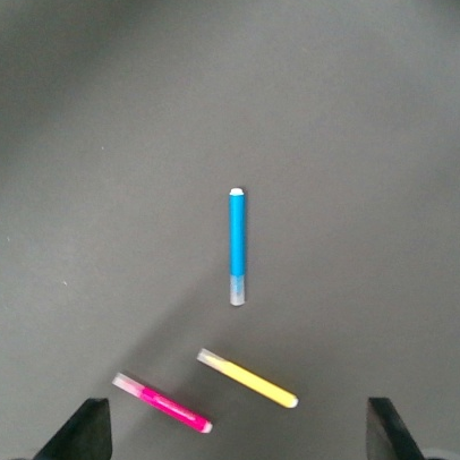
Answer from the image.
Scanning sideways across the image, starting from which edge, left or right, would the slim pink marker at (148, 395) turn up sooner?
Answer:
left
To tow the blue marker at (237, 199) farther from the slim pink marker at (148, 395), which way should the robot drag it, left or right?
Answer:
right
